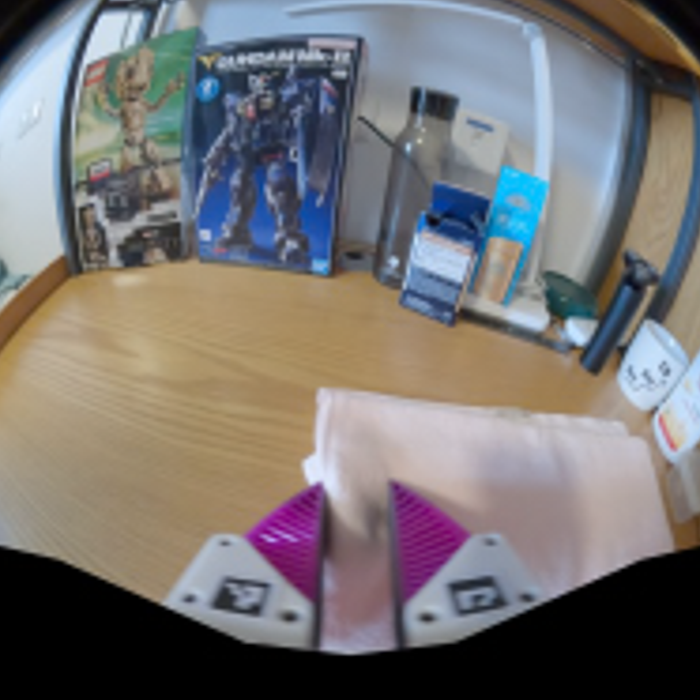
Q: Which is the closer of the two, the point near column 137, row 408 or the surface at column 310, row 171? Tell me briefly.
A: Closer: the point near column 137, row 408
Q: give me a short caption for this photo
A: gripper over a folded pink cloth on a desk
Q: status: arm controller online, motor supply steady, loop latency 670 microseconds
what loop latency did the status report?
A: 670 microseconds
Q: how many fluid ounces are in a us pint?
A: 16 fluid ounces
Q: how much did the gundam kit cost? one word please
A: unknown
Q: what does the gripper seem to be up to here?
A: it looks like it's handling or folding a pale pink cloth on the desk.
Q: With the surface at column 156, row 588 as zero, what's the depth of the towel near column 457, row 494? (in m) No need to be exact. Tell me briefly.
A: About 0.07 metres.
